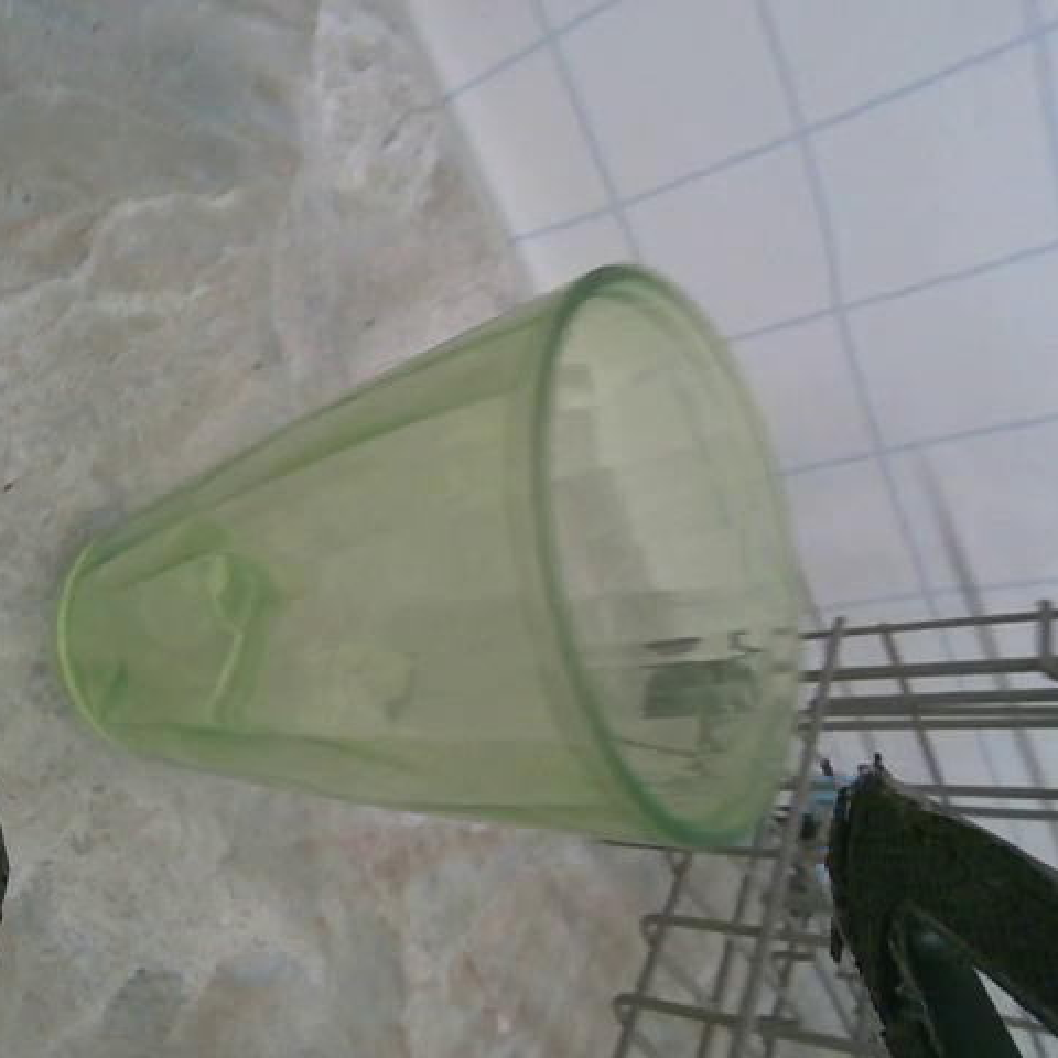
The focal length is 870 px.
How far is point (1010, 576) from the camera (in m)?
0.378
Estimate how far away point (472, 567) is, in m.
0.100
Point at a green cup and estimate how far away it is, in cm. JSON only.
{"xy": [433, 583], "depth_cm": 10.4}
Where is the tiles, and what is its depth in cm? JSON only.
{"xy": [940, 263], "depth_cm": 32.9}
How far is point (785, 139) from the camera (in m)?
0.332
